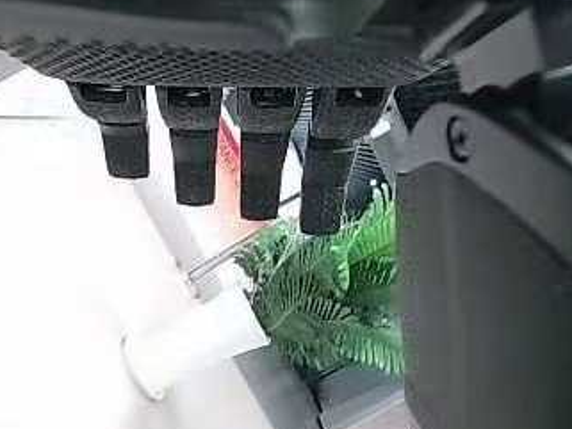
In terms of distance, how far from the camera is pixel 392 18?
6.1 centimetres

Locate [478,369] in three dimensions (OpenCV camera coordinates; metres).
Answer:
(0.027, 0.022, 0.078)

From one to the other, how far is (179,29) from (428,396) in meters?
0.071

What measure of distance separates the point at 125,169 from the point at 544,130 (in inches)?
4.34

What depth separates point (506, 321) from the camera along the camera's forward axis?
71mm

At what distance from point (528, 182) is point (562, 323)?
16 millimetres

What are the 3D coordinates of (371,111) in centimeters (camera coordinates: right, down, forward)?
(1.7, -2.0, 11.1)

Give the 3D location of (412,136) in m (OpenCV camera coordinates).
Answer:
(0.018, -0.011, 0.081)

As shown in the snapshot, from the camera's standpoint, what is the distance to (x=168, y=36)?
6.3cm

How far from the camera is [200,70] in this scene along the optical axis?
0.244 feet

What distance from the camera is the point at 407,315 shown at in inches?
3.85

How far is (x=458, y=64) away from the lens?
0.071m

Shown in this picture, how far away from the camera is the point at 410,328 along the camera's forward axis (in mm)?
98

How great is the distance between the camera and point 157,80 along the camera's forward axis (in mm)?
80

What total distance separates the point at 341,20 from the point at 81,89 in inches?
2.33

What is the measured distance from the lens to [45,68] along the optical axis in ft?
0.251
